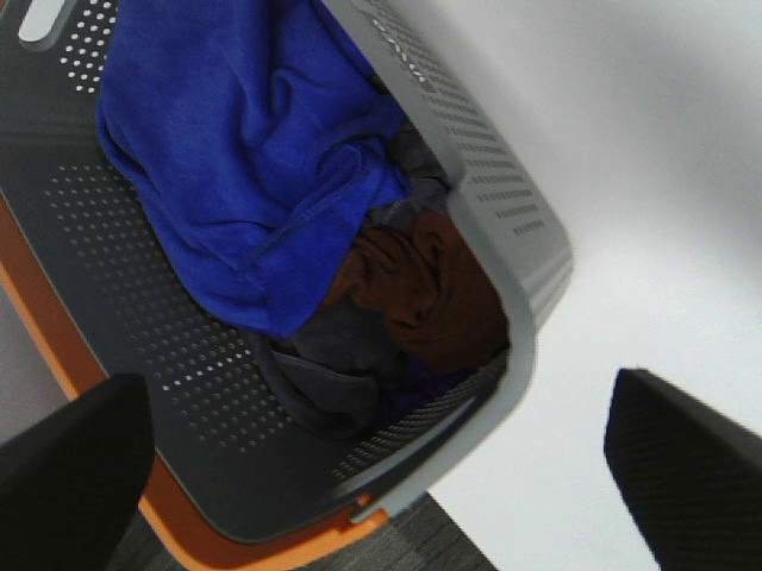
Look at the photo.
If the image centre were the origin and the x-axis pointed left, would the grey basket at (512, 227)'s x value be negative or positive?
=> Negative.
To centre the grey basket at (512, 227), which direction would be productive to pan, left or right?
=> Right.
